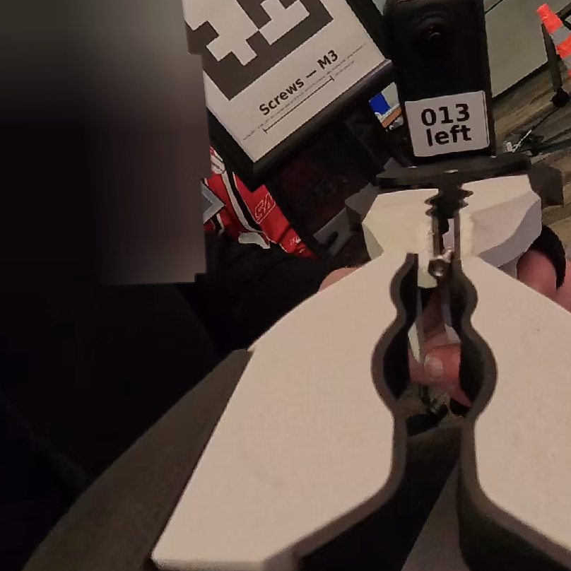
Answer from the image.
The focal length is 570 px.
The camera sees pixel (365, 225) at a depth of 20 cm.
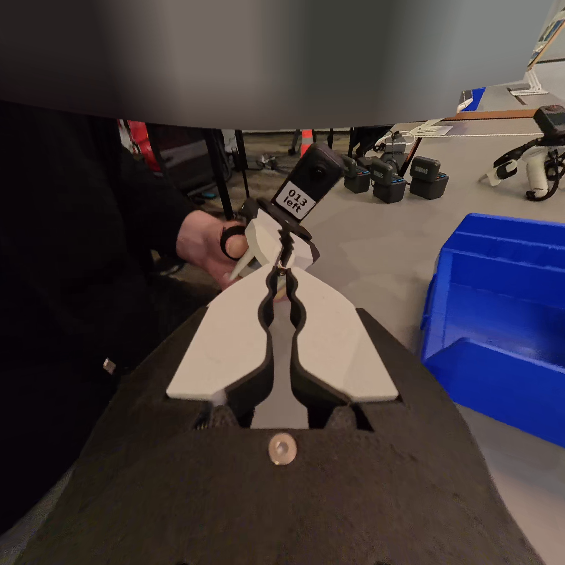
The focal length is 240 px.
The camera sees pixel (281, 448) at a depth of 5 cm.
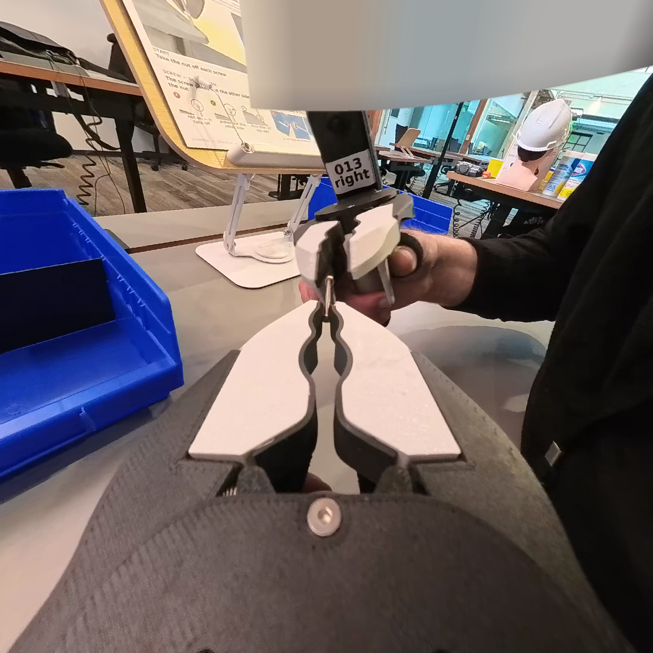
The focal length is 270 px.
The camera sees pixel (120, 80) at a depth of 131 cm.
